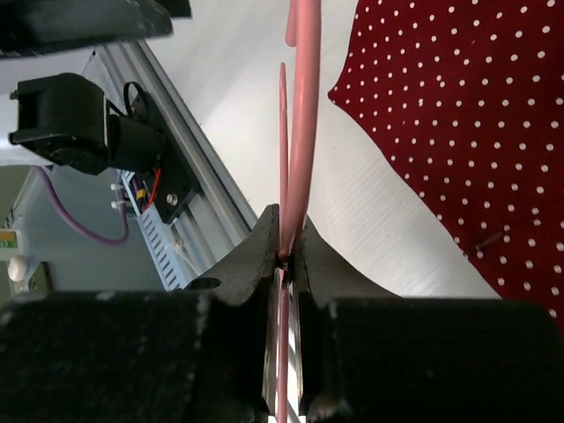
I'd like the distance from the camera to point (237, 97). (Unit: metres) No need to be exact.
Around 0.40 m

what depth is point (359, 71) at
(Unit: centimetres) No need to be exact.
Around 28 cm

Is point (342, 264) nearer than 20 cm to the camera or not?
Yes

